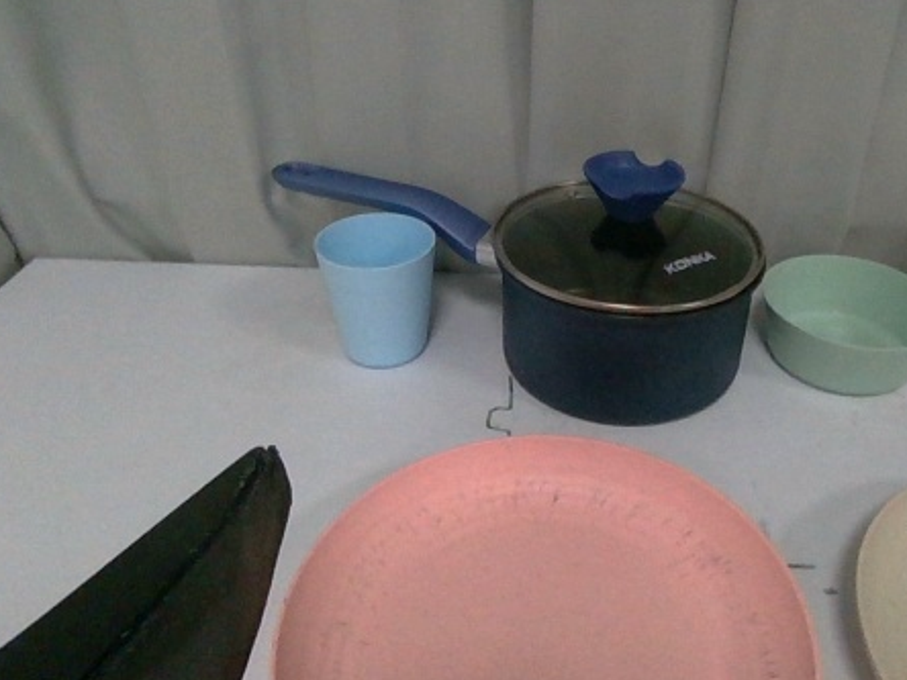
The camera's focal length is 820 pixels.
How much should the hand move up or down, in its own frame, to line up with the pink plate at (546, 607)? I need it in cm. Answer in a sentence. It's 25.3 centimetres down in the gripper's frame.
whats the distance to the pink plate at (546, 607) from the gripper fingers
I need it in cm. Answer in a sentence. The gap is 30.9 centimetres.
